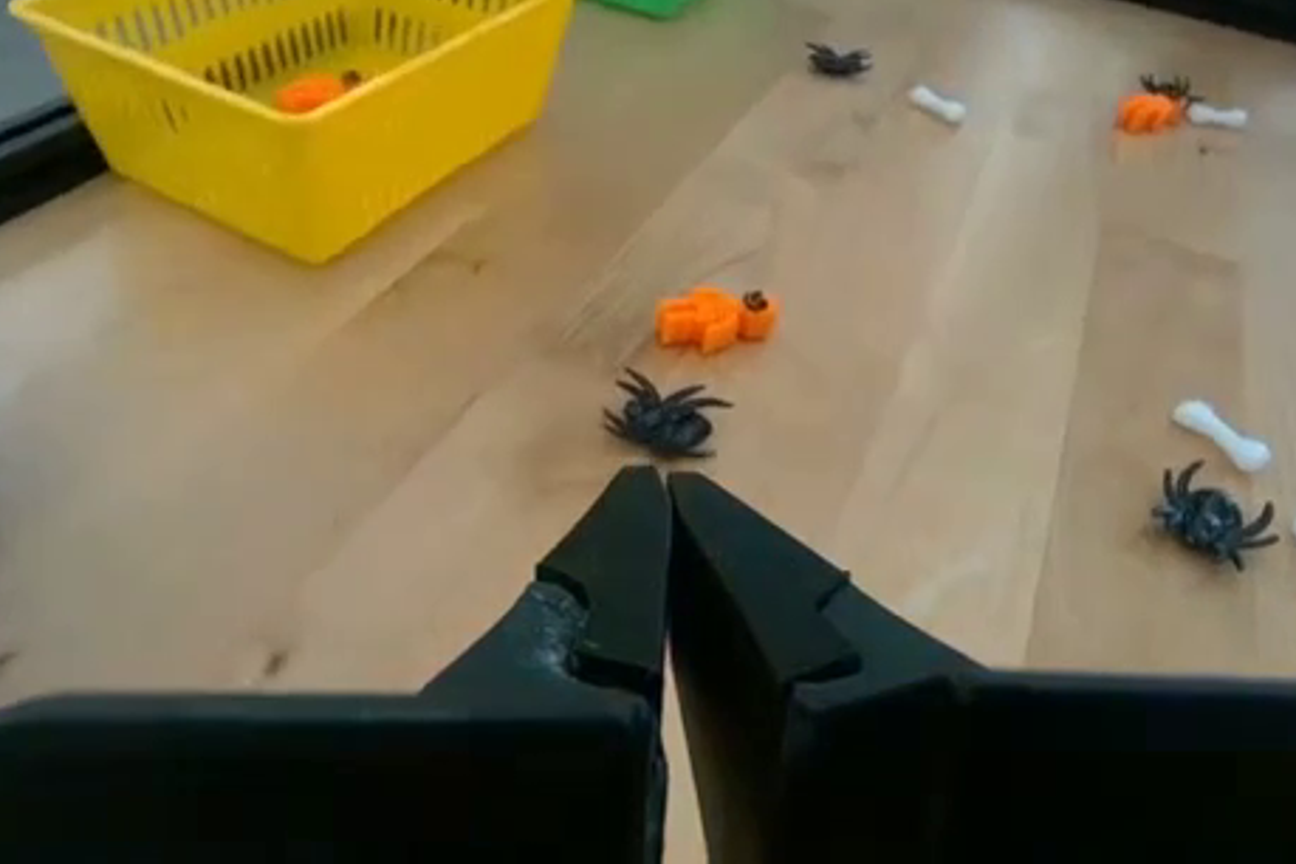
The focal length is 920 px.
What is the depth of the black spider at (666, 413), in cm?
23.5
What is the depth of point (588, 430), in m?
0.231
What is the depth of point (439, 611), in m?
0.187
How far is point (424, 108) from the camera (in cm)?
27.2
